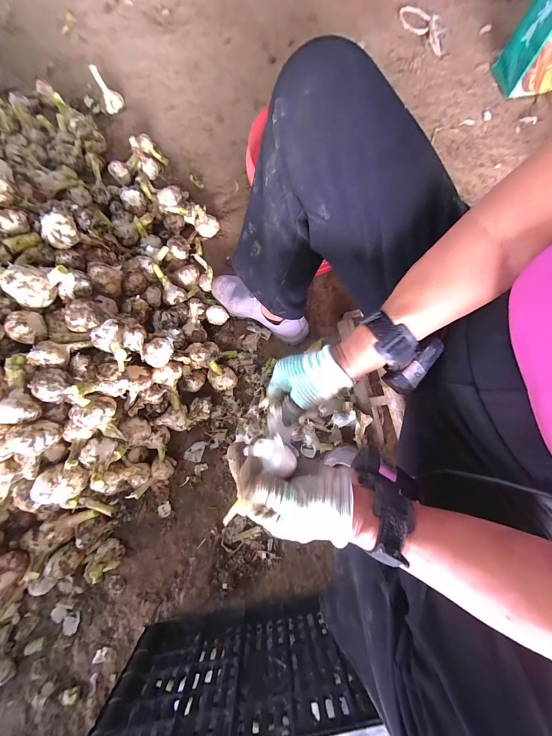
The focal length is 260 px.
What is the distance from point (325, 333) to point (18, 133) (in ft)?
3.052

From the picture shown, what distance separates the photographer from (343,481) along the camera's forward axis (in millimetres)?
244

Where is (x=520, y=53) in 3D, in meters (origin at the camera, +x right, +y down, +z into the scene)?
(0.680, -0.874, 0.716)

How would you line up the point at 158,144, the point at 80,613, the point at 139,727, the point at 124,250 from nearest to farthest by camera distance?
the point at 139,727 < the point at 80,613 < the point at 124,250 < the point at 158,144

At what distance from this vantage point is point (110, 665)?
0.466m

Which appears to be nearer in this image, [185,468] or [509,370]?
[509,370]

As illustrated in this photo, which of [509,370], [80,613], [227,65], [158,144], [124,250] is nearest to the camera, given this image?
[509,370]

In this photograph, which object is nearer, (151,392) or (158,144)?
(151,392)

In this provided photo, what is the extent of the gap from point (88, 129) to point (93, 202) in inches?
8.99

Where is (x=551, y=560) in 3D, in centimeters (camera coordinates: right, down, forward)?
(22.0, 15.3, 20.5)

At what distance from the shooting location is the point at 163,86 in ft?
2.617

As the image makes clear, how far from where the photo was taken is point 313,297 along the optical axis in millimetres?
634

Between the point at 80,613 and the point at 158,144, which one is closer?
the point at 80,613

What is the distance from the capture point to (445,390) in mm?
297

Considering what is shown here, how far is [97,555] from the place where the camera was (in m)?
0.472

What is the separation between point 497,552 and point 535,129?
1144 mm

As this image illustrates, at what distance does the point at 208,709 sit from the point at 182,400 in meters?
0.443

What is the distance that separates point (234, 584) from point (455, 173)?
1.156m

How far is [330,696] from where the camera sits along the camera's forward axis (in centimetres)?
32.2

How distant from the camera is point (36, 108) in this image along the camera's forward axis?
742mm

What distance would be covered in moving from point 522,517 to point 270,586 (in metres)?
0.452

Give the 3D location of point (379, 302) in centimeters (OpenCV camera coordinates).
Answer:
(13.8, -8.7, 34.5)

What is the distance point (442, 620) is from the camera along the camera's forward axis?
229 mm
